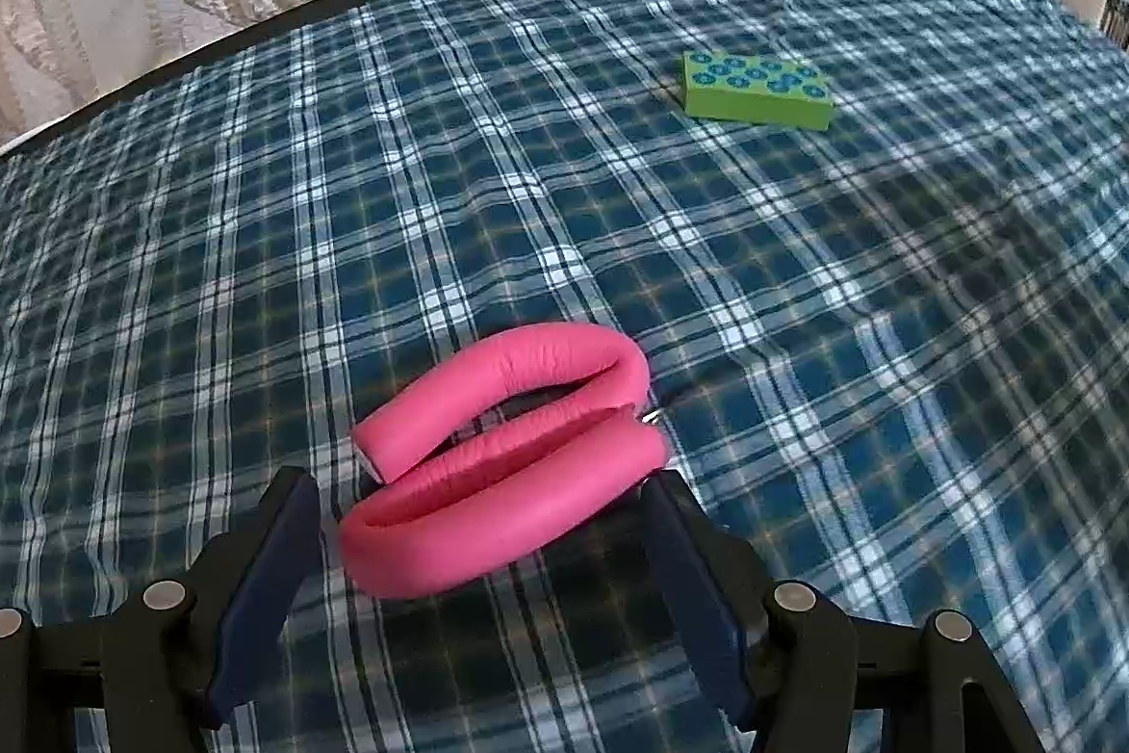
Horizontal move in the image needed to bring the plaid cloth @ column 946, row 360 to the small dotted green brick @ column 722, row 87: left.
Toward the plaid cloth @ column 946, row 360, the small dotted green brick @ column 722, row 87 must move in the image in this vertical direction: down.
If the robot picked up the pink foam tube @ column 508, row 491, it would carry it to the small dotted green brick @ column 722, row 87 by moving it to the right in the frame.
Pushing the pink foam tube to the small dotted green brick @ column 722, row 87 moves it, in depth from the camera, farther
